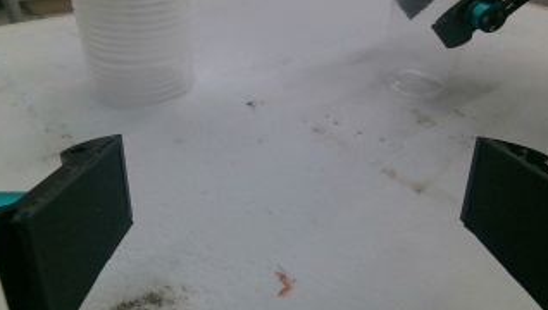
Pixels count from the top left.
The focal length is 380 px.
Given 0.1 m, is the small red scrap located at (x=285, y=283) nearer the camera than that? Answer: No.
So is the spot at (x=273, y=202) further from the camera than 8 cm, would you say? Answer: Yes.
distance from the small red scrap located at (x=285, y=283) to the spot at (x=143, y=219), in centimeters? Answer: 7.0 cm.
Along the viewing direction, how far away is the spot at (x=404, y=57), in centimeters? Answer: 28.0 cm.
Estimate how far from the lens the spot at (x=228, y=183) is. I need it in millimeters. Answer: 192 mm.
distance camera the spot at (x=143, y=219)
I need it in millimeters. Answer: 169 mm.
